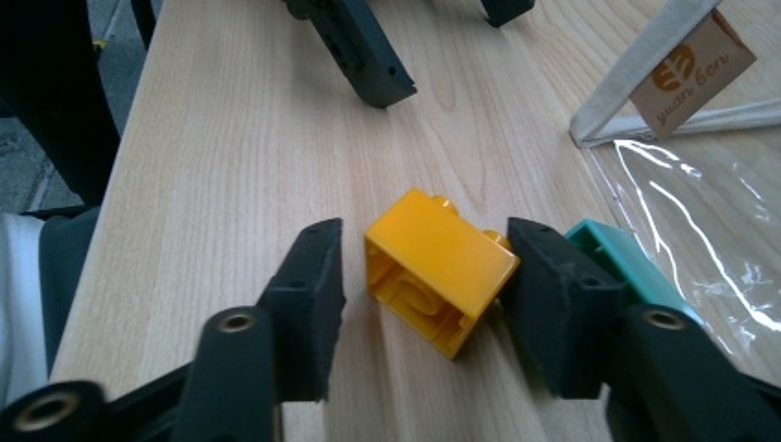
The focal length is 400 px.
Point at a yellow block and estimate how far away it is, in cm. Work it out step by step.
Position in the image: (441, 269)
Edges: (370, 225), (488, 307)
Apparent size = √((488 - 370)² + (307 - 225)²) = 144 px
Actual size ≈ 2.9 cm
Depth = focal length × actual size / apparent size = 400 × 2.9 / 144 = 8.1 cm
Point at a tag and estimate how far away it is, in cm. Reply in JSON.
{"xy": [695, 61], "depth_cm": 10.7}
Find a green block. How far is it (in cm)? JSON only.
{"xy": [612, 256], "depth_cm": 9.4}
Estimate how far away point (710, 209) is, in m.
0.137
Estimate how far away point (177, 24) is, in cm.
18.9
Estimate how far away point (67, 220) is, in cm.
22.5
